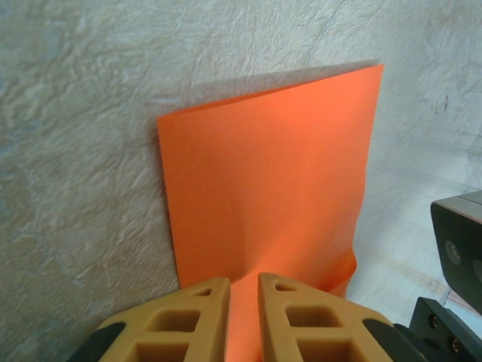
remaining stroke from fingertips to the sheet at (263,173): 1.0 cm
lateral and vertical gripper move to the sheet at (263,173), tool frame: 0.7 cm to the right, 3.5 cm up
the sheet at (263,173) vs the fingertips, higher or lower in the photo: higher
